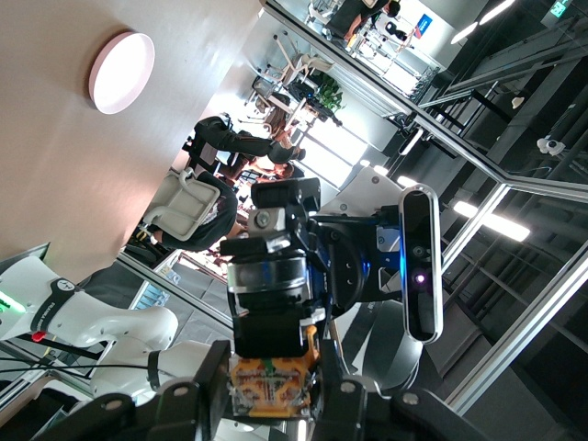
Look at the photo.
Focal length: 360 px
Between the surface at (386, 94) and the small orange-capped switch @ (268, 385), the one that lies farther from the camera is the surface at (386, 94).
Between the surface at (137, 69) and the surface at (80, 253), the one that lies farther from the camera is the surface at (80, 253).
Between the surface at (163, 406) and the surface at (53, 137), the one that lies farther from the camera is the surface at (53, 137).
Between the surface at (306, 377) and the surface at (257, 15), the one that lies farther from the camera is the surface at (257, 15).
